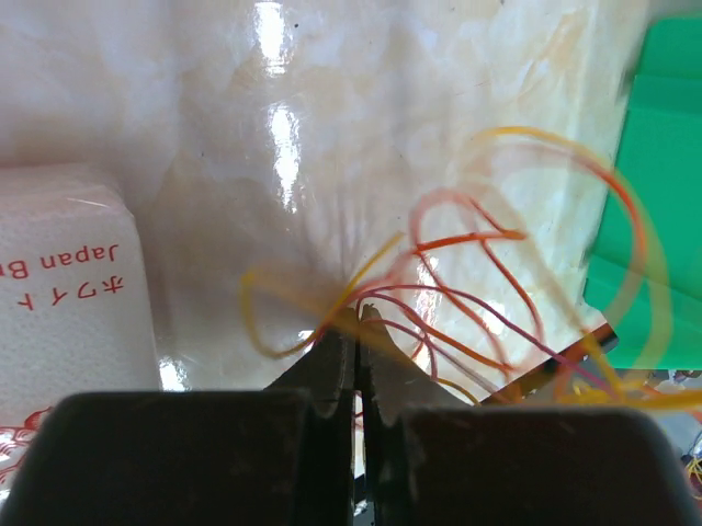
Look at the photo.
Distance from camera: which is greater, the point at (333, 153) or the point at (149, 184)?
point at (333, 153)
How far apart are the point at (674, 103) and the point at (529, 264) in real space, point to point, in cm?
8.7
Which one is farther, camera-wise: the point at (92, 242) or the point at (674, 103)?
point at (674, 103)
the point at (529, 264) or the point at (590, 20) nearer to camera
point at (590, 20)
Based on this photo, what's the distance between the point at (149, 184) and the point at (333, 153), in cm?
4.9
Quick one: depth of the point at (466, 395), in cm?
22.4
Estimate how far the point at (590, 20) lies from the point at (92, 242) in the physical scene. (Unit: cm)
17.8
